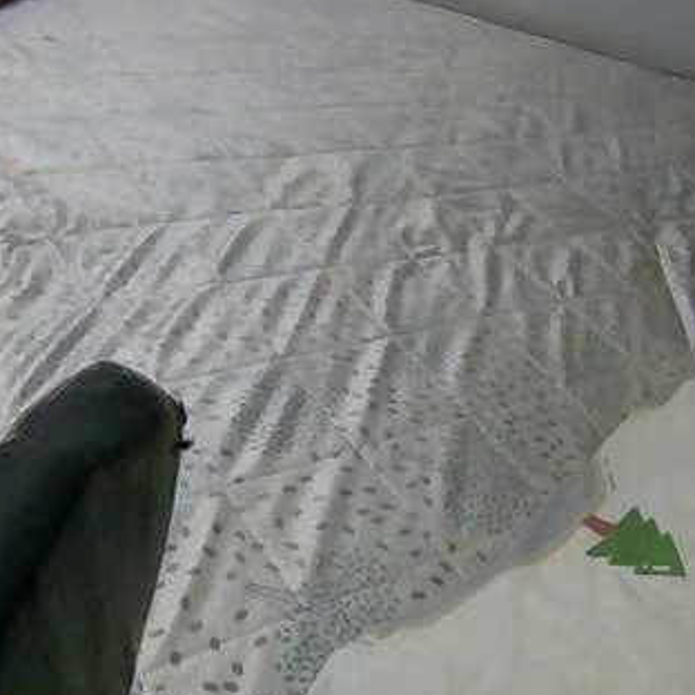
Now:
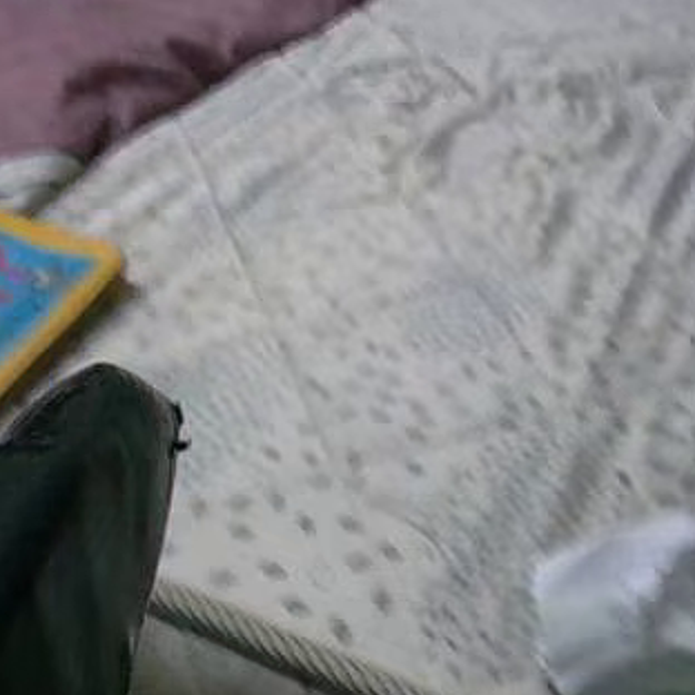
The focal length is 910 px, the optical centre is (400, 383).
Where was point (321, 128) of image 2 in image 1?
out of view
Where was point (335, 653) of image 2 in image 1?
out of view
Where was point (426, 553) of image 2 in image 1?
out of view
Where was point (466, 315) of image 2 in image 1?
out of view
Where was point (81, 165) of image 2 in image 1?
out of view
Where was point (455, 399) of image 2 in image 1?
out of view
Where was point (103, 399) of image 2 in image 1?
on the gripper
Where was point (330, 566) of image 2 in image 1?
out of view
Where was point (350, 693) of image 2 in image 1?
out of view
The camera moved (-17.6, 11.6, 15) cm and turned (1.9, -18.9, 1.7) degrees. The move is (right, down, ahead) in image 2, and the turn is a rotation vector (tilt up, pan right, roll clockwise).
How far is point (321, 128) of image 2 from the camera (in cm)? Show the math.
Match in image 1: out of view, so can't triangulate
Estimated depth ≈ 58.3 cm
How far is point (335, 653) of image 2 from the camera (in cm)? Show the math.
Match in image 1: out of view, so can't triangulate
Estimated depth ≈ 28.8 cm
